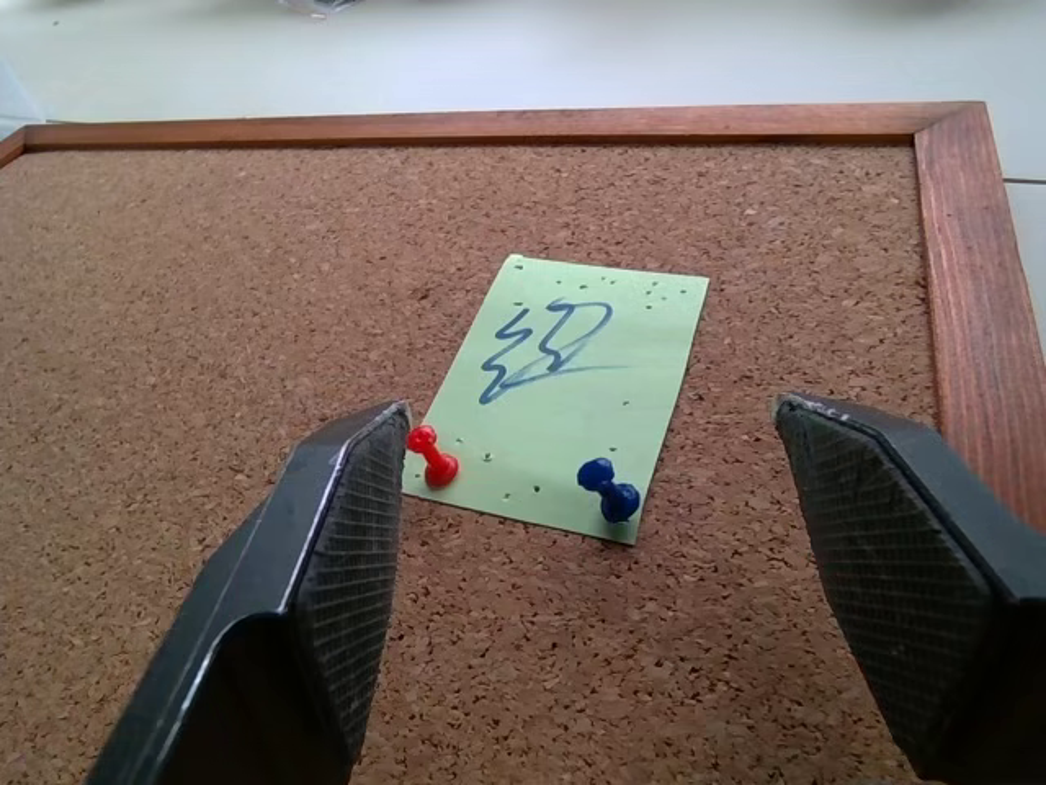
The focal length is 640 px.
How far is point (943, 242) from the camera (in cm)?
14.9
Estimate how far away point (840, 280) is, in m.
0.150
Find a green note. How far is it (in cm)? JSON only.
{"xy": [563, 388], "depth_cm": 14.4}
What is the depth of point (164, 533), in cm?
13.7
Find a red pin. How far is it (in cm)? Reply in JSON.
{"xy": [432, 455], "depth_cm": 12.9}
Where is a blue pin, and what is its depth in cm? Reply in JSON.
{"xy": [610, 489], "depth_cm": 11.7}
